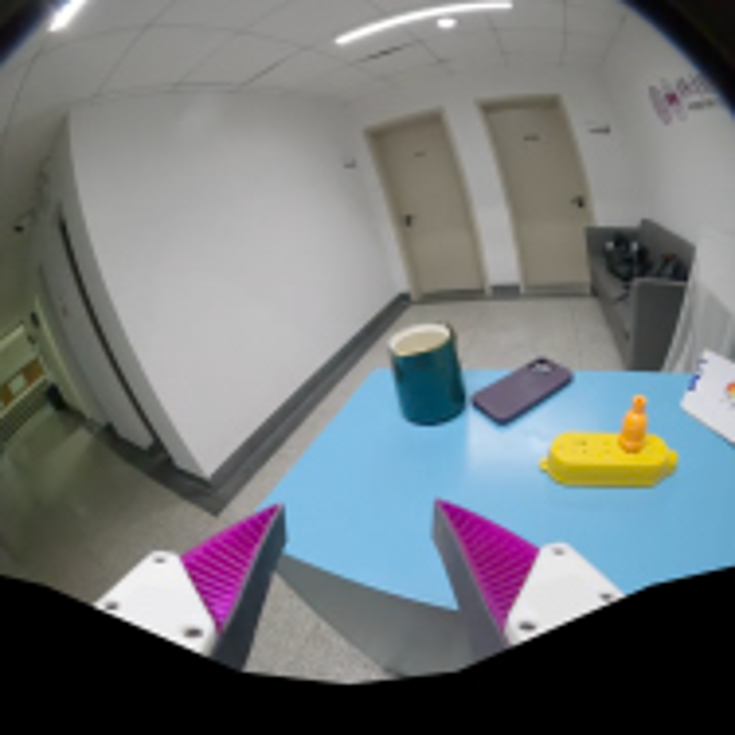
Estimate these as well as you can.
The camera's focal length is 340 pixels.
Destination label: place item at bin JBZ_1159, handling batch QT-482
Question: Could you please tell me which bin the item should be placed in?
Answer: Bin JBZ_1159

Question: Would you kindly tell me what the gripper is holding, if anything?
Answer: Nothing at the moment

Question: Which is nearest the camera out of the light blue desk at (498, 486) and the teal mug at (424, 369)? Reply in plain English.
Answer: Checking the light blue desk at (498, 486) against the teal mug at (424, 369), the one with less depth is the light blue desk.

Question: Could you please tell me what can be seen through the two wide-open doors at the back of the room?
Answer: Nothing; both doors are closed

Question: Please report the distance between the lens and pixel (68, 287). A rough figure will do. Reply in plain English.
Answer: The z-distance from the camera to pixel (68, 287) is 1.6 m.

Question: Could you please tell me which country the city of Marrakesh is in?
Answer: Morocco

Question: Estimate the distance between the camera and the white partition at (185, 271). A rough figure will do. Reply in plain English.
Answer: The camera is separated from the white partition at (185, 271) by 1.7 m.

Question: Please report the distance between the lens and pixel (424, 306). A rough figure will do. Reply in plain English.
Answer: The camera is separated from pixel (424, 306) by 3.7 m.

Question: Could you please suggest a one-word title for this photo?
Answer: Tabletop

